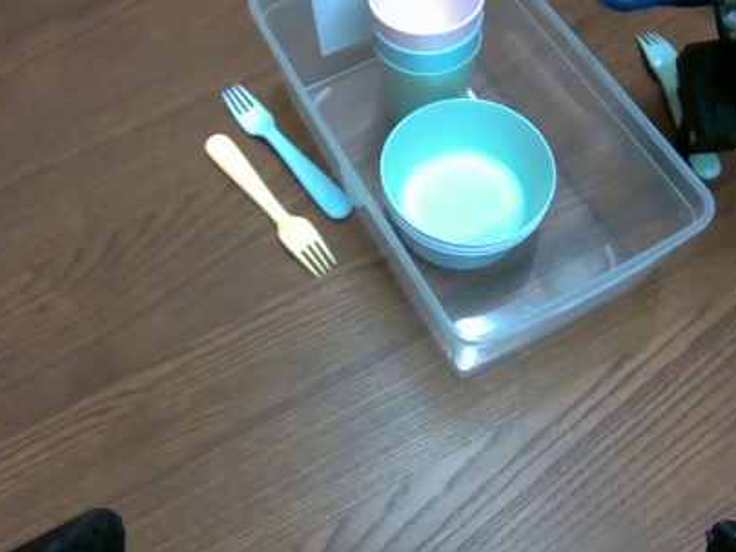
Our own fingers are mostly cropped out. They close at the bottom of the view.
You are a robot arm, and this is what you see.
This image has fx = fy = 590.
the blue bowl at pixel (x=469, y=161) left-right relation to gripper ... Right.
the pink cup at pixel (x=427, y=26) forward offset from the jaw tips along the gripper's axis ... 35.4 centimetres.
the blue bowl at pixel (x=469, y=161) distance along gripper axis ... 39.6 centimetres.
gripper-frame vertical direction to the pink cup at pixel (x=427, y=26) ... Up.
